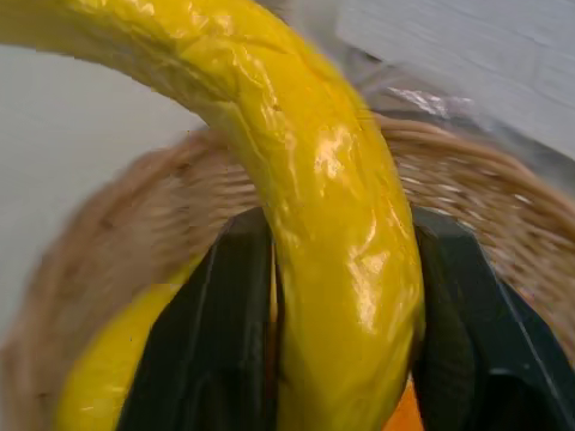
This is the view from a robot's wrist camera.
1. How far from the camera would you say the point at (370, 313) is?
Roughly 0.065 metres
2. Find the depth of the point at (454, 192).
Roughly 0.209 metres
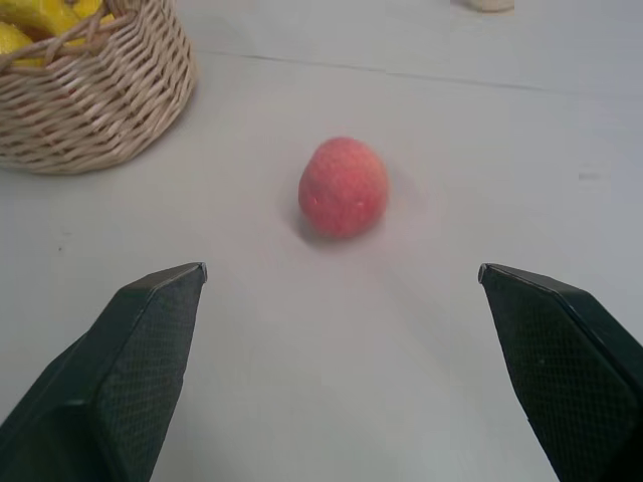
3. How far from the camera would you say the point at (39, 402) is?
Roughly 0.054 metres
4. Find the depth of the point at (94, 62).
Roughly 0.256 metres
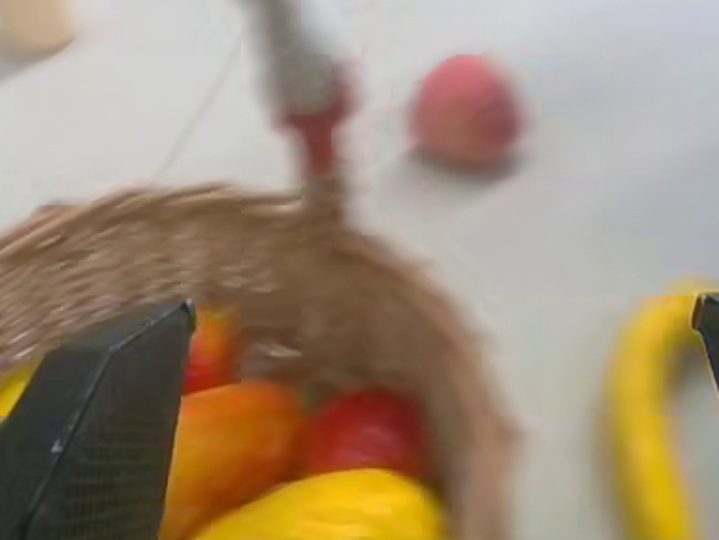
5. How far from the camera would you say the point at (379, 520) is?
Roughly 0.193 metres
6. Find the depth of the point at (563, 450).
Roughly 0.295 metres
